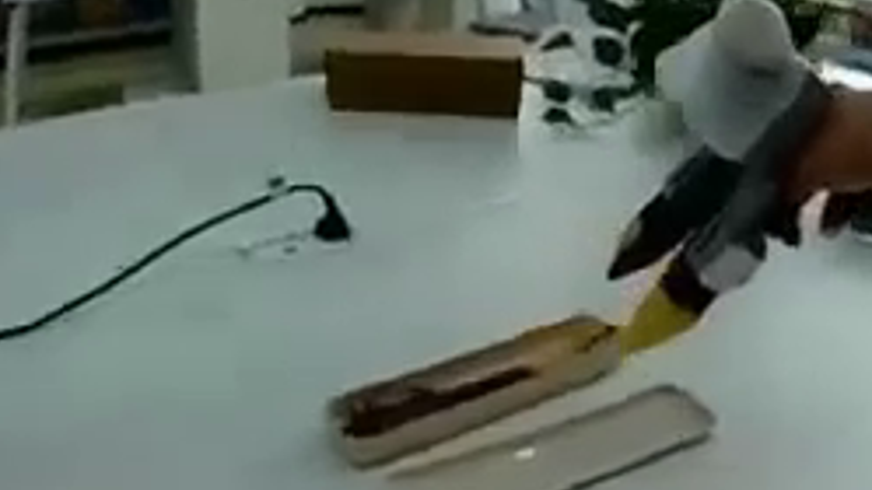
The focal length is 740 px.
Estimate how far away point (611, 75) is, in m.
1.075
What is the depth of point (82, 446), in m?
0.412
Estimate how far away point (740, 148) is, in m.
0.363
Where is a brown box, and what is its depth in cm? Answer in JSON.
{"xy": [379, 71], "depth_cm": 107.9}
